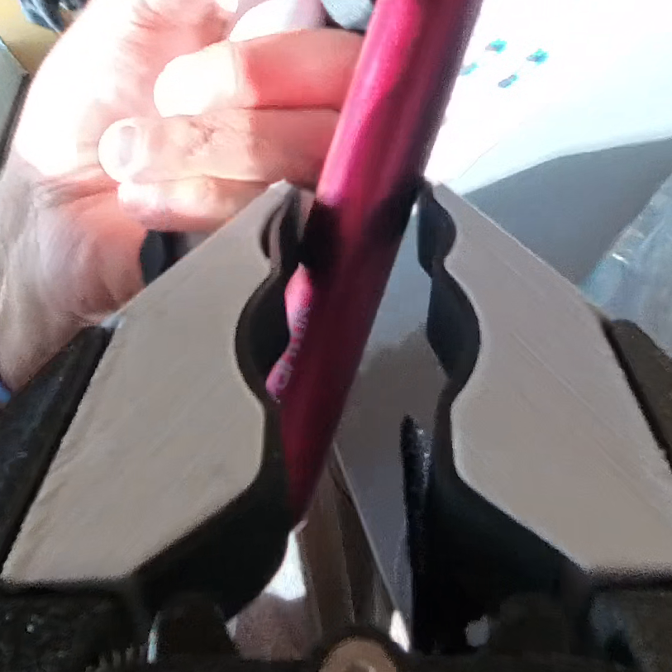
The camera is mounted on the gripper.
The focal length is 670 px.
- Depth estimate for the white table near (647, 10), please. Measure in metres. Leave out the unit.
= 0.368
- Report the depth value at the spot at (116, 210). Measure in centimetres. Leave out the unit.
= 18.5
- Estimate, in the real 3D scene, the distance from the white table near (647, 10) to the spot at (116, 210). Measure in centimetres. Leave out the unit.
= 34.9
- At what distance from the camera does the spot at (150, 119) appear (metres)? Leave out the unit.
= 0.160
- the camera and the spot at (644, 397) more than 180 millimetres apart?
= no
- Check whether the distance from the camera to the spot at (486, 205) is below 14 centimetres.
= no
